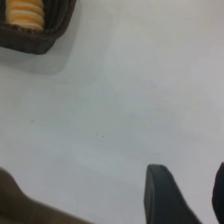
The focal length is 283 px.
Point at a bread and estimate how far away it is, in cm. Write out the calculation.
Position in the image: (25, 13)
Edge pixels: (5, 15), (44, 15)
Apparent size = 44 - 5 = 39 px
Physical size ≈ 6.3 cm
Distance = focal length * physical size / apparent size = 283 * 6.3 / 39 = 45.7 cm
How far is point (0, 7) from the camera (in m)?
0.530
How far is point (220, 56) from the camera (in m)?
0.540
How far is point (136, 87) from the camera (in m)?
0.493
